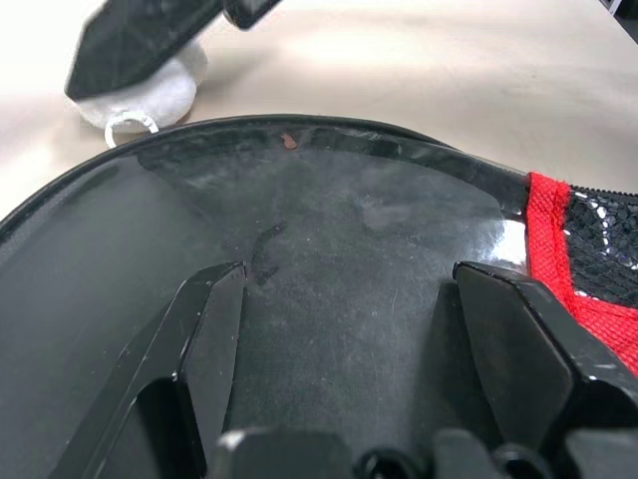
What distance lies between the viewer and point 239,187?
13.6 centimetres

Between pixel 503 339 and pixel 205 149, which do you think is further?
pixel 205 149

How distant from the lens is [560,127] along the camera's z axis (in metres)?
0.183

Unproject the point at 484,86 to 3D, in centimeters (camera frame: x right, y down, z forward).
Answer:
(8.9, -8.3, 21.0)

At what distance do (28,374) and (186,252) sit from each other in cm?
4.9

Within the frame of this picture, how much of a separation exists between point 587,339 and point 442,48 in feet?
0.737

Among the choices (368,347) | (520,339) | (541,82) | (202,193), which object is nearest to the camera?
(520,339)

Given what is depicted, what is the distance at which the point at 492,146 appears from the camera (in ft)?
0.571

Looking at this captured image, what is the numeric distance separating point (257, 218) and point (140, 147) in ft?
0.184

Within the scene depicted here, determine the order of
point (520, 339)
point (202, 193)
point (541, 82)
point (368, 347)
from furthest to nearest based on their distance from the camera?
point (541, 82) > point (202, 193) > point (368, 347) > point (520, 339)

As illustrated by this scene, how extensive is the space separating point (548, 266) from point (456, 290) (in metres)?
0.030

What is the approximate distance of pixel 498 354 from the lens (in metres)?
0.081

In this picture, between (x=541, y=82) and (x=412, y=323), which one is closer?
(x=412, y=323)

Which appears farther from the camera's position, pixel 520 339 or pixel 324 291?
pixel 324 291

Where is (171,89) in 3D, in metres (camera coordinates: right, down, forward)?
(-0.064, -0.066, 0.170)

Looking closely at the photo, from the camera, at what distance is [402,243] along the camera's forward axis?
120 millimetres

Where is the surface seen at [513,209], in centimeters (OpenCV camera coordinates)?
(6.3, -1.0, 12.6)

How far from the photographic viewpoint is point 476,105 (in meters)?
0.197

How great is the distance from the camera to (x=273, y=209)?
0.426 feet

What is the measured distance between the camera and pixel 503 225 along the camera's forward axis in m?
0.124

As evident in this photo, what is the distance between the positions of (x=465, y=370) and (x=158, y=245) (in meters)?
0.093

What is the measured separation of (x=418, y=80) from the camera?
21.6 centimetres

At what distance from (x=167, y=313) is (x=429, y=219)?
85 millimetres
